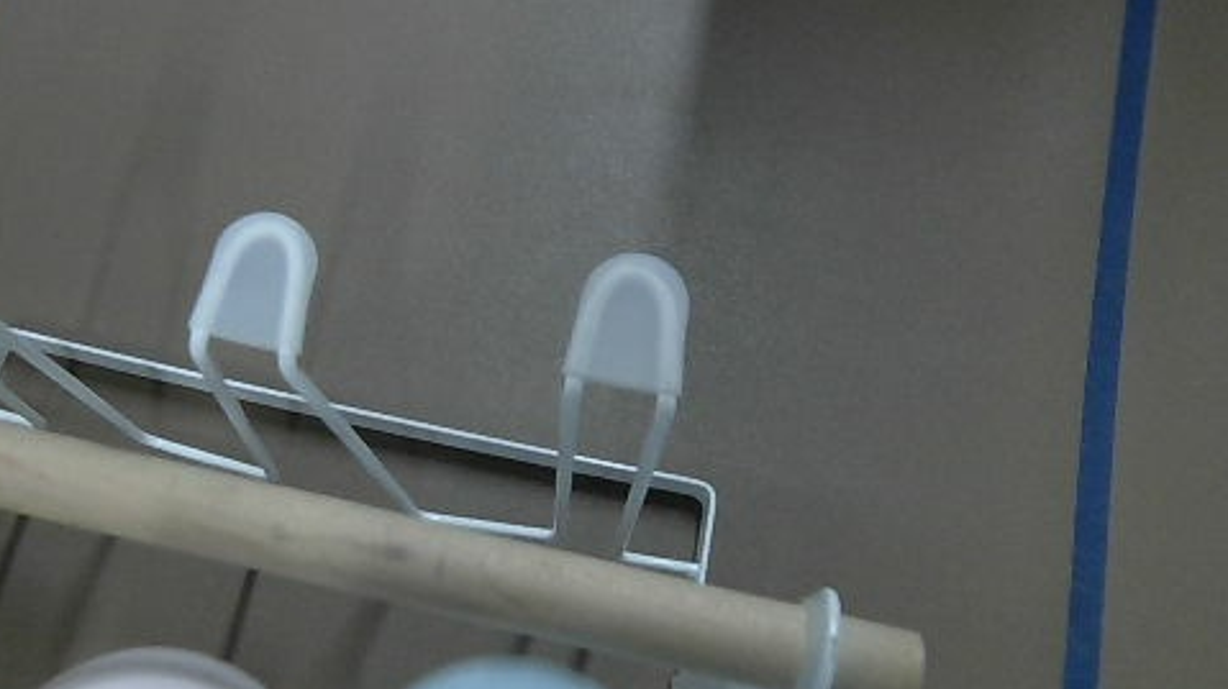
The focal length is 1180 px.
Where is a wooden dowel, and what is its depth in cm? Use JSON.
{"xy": [306, 536], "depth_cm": 18.0}
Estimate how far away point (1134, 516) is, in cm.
35.8
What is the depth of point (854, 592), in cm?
35.1
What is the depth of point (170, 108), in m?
0.408
